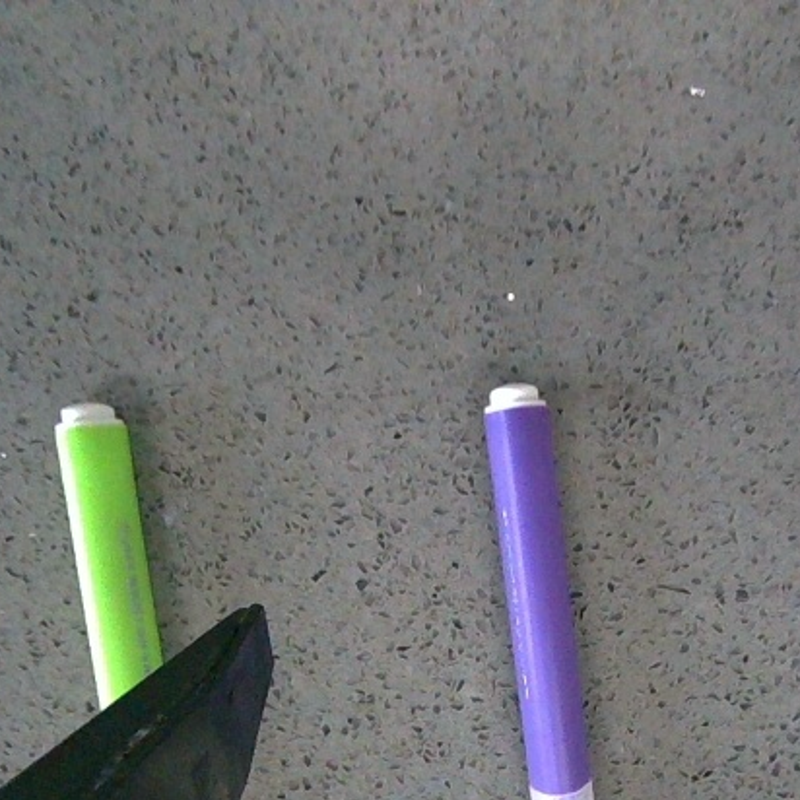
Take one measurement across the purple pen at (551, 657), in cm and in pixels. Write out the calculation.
Physical size ≈ 1.5 cm
Edge pixels: (514, 662), (576, 655)
Apparent size = √((576 − 514)² + (662 − 655)²) = 62 px
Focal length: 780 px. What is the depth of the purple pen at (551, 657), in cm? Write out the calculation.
Distance = focal length × physical size ÷ apparent size = 780 × 1.5 ÷ 62 = 18.9 cm
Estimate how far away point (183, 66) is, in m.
0.19
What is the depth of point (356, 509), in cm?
19.2
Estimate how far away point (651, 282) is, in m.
0.20
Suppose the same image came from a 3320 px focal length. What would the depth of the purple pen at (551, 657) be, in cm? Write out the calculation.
Distance = focal length × physical size ÷ apparent size = 3320 × 1.5 ÷ 62 = 80.3 cm
